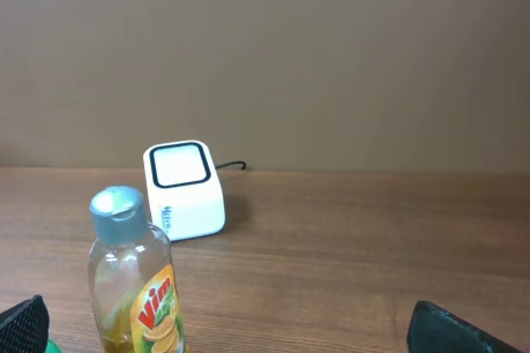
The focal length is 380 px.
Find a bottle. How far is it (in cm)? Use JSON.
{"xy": [131, 263], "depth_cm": 22.9}
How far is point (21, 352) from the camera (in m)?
0.08
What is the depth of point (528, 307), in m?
0.33
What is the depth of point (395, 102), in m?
0.55
